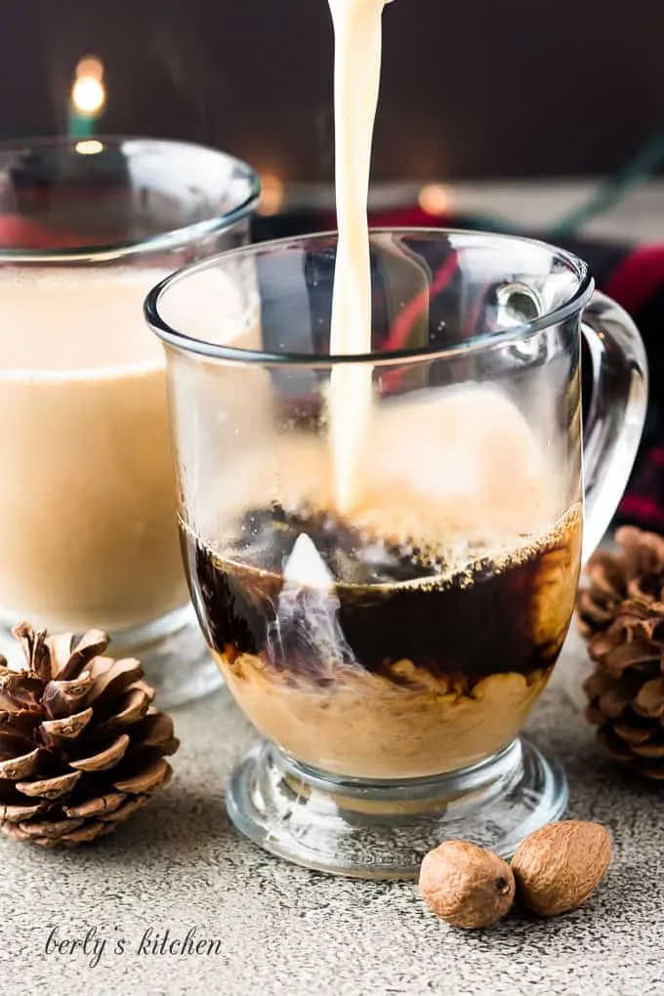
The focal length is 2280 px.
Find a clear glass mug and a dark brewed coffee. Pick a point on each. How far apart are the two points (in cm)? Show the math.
Clear glass mug: pixel (420, 529), depth ≈ 46.9 cm
Dark brewed coffee: pixel (381, 600), depth ≈ 46.5 cm
Difference in the image plane ≈ 1.6 cm
Depth difference = 46.9 − 46.5 = 0.4 cm
Distance = √(difference in the image plane² + depth difference²) = √(1.6² + 0.4²) = 1.6 cm
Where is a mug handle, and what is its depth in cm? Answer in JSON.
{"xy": [611, 412], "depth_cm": 52.2}
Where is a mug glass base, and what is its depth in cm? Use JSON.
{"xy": [391, 811], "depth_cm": 49.7}
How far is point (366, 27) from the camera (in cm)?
49.1
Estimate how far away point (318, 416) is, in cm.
46.5
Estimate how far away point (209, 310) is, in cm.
51.8
